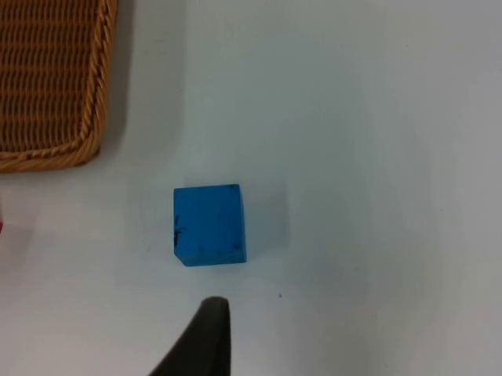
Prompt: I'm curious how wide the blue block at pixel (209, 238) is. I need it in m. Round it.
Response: roughly 0.05 meters

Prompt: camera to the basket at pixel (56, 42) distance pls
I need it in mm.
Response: I'd say 443 millimeters.

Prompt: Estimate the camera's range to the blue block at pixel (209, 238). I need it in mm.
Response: 339 millimeters or so.

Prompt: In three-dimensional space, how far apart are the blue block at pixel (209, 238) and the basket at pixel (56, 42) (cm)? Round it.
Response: About 25 centimeters, straight-line.

